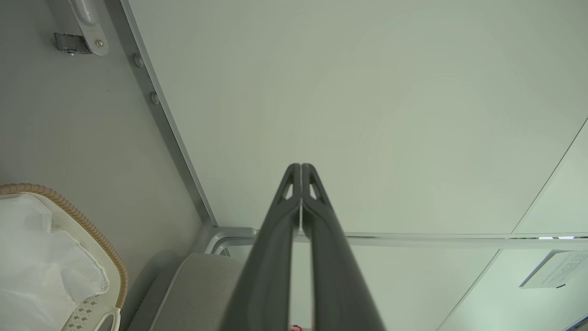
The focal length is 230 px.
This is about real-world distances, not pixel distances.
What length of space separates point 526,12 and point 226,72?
0.651 meters

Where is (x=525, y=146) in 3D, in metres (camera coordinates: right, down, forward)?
(0.617, -0.029, 0.571)

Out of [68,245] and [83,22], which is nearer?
[68,245]

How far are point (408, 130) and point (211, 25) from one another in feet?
1.801

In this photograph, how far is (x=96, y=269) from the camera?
381 mm

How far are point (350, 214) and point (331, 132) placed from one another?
0.346 m

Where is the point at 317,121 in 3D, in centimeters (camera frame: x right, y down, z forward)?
(6.3, -10.0, 60.8)

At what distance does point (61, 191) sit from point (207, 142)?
0.348 metres

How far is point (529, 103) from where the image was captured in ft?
1.653

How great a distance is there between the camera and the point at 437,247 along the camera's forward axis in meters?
0.861

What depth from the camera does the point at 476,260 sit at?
89.3 centimetres

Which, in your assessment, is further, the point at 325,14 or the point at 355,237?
the point at 355,237

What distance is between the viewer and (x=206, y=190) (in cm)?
79.8

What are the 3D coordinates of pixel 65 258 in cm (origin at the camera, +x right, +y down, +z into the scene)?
(-38.7, 17.1, 35.2)

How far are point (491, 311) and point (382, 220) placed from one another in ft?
3.407

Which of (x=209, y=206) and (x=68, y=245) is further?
(x=209, y=206)

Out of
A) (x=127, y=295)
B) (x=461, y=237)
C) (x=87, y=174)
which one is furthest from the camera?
(x=461, y=237)

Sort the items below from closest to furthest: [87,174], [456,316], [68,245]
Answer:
1. [68,245]
2. [87,174]
3. [456,316]

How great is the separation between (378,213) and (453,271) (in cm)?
53.5

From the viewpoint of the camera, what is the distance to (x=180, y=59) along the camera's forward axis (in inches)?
21.61

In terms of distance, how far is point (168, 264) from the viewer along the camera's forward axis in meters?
0.721

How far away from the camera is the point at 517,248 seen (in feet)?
2.785

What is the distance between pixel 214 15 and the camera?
48.7cm
